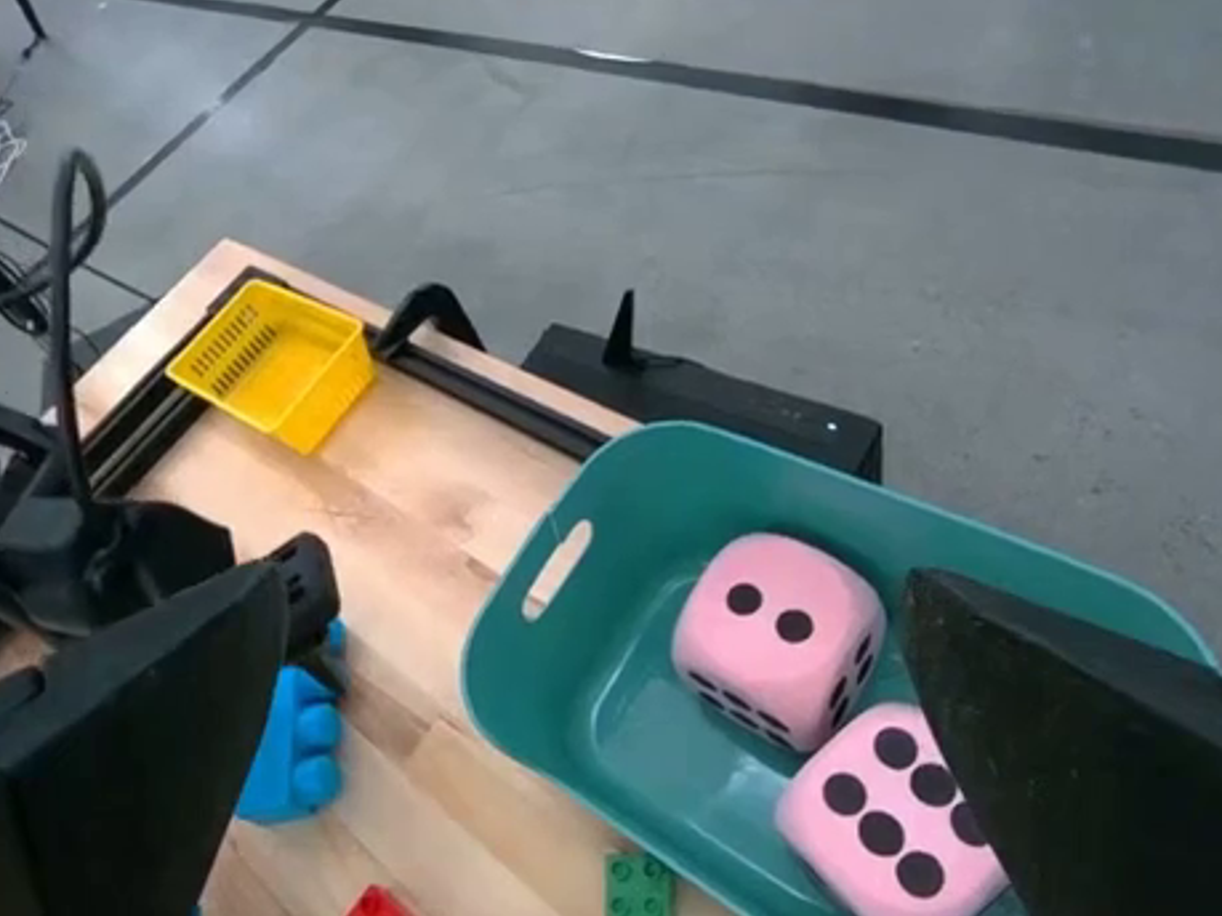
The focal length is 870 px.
If I poke the blue block at (288, 792) on its right side, will it slide toward the centre of the photo?
Answer: No
Suppose you stand behind the camera facing the same way. Which shoulder, left or right, is the yellow tray at (278, 366) farther from?
Answer: Right
For the slowest grab of the yellow tray at (278, 366), should the gripper parked at the right or left edge of the picture be used?
Answer: Right
